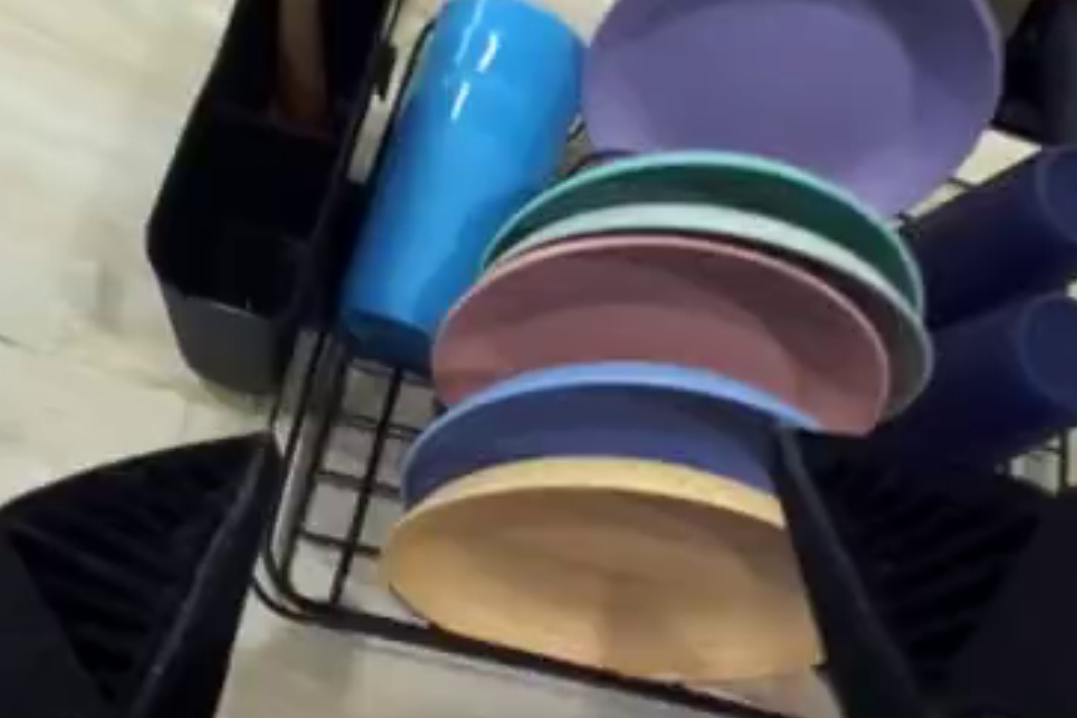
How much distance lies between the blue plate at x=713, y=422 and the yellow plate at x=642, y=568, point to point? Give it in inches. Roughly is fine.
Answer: About 3 in.
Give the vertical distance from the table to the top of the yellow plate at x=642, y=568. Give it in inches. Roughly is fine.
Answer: Its top is 7 in up.
